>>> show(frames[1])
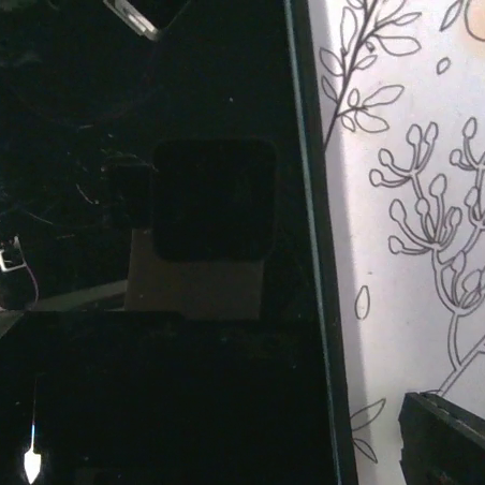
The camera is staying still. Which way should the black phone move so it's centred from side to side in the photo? Right
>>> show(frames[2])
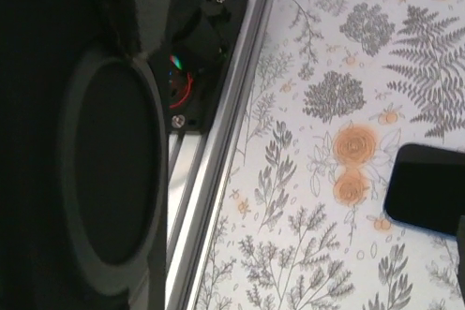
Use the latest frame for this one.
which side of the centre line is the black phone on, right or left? Right
